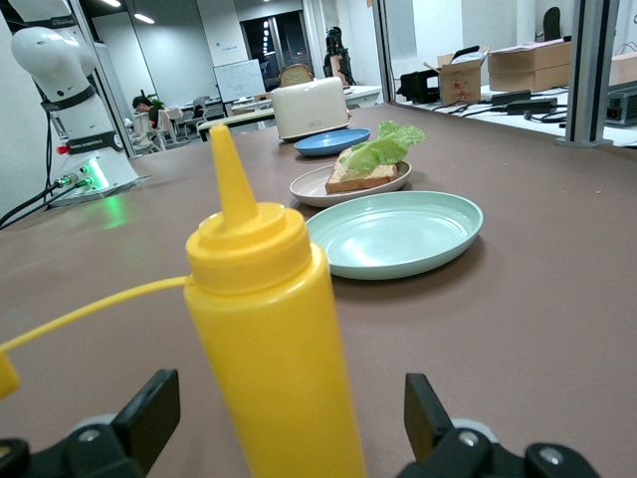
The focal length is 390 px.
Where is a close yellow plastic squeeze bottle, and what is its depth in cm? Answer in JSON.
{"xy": [260, 294], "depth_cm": 9.8}
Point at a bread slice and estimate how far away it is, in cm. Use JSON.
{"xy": [343, 179], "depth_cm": 61.6}
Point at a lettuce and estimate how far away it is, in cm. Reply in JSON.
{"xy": [388, 149], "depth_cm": 62.3}
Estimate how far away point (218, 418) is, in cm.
24.6
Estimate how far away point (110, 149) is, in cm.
101.9
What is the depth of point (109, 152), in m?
1.02
